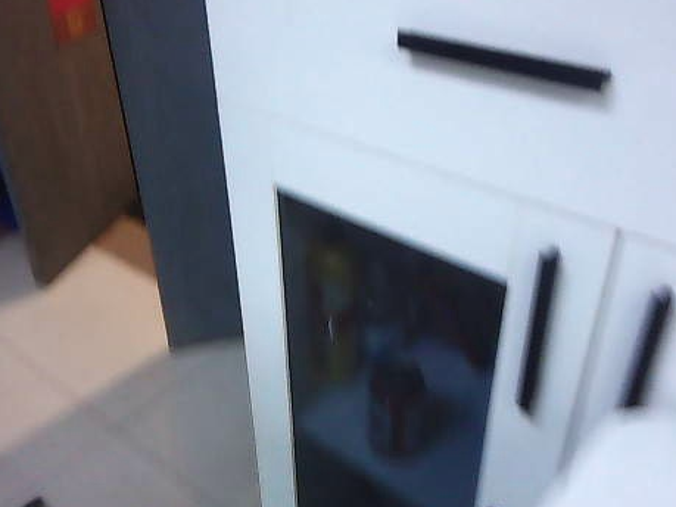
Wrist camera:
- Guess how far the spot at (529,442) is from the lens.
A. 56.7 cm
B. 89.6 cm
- A. 56.7 cm
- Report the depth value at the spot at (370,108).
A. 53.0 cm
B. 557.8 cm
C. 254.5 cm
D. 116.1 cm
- A. 53.0 cm
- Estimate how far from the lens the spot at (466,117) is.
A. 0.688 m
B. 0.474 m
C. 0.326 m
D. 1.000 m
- B. 0.474 m
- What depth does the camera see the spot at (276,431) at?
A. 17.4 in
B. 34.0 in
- B. 34.0 in
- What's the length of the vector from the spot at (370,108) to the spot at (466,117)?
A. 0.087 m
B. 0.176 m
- A. 0.087 m
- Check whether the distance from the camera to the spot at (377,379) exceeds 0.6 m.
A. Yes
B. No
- A. Yes
